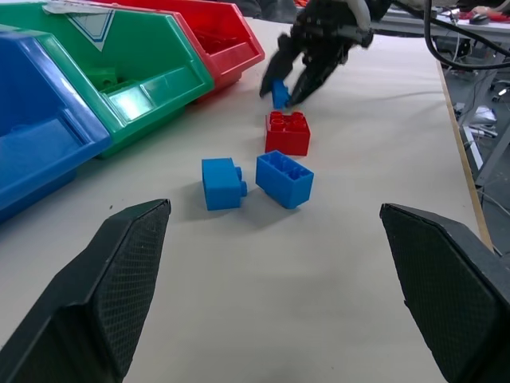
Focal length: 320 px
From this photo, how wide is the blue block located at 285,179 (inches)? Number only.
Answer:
1.0
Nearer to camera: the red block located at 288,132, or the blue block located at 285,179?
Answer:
blue block
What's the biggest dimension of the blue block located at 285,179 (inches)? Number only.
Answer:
1.5
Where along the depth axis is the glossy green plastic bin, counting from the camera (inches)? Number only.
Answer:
9.1
